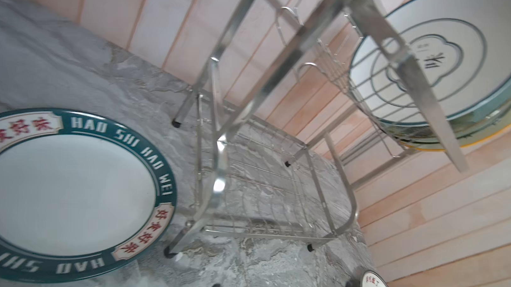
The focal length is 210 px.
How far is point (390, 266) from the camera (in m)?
0.697
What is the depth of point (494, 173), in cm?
58.5
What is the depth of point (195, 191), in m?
0.359
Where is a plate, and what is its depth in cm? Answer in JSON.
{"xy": [82, 186], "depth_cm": 25.7}
